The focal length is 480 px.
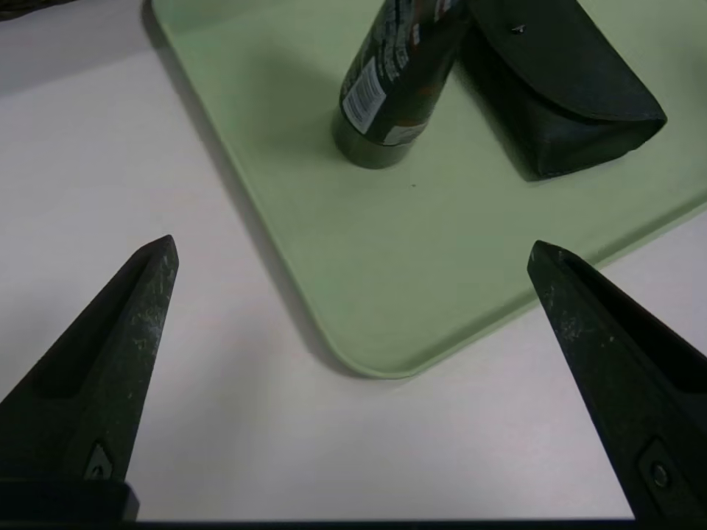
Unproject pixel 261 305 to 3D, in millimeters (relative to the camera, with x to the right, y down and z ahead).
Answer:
(-45, 20, 230)

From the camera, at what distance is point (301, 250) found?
24.1 centimetres

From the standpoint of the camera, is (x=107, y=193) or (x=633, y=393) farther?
(x=107, y=193)

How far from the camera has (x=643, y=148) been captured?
0.31m

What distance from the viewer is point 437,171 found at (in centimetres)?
27.4

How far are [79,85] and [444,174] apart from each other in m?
0.21

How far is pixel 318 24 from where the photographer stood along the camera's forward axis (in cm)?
28.8

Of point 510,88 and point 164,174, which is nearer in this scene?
point 164,174

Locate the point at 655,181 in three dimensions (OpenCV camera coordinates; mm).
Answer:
(184, -51, 305)

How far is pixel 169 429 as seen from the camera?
0.20 m

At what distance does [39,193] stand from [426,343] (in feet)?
0.68

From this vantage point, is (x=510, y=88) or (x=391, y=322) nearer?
(x=391, y=322)

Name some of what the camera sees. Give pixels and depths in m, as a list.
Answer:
- tube (392,89): 0.197 m
- case (559,96): 0.266 m

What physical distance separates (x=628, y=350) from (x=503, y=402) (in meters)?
0.16

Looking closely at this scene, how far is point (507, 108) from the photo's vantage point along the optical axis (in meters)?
0.28

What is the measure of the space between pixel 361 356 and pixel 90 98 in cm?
19.8

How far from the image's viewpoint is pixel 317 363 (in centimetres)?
22.8

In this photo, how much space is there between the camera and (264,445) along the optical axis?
8.30 inches
